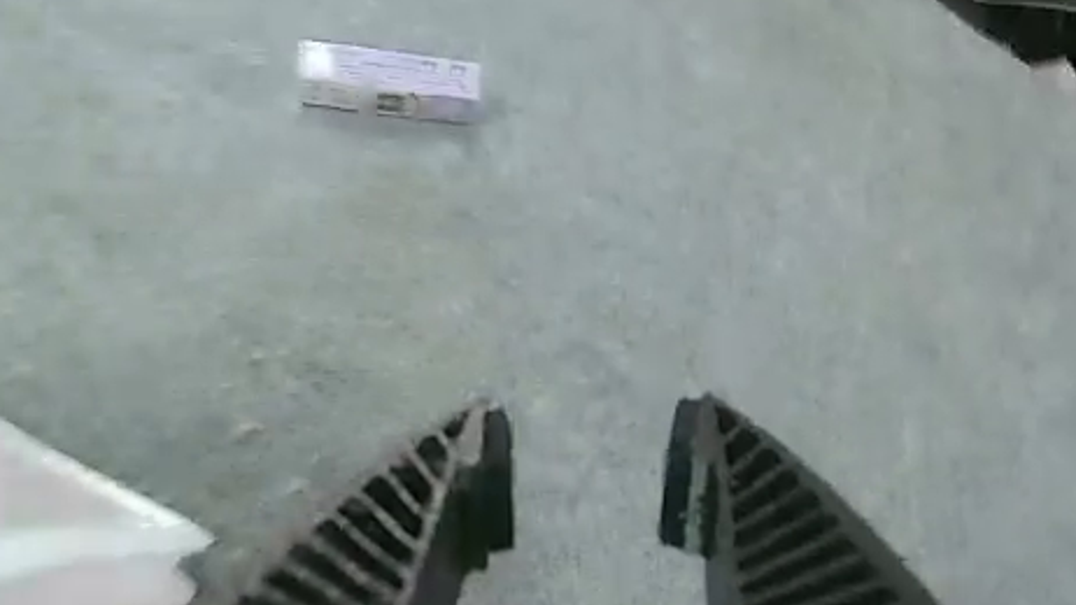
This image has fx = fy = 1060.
Question: i need the depth for the small lilac eraser block at 387,84
Answer: 0.367 m

Question: The length of the small lilac eraser block at 387,84 is what?
Answer: 0.062 m

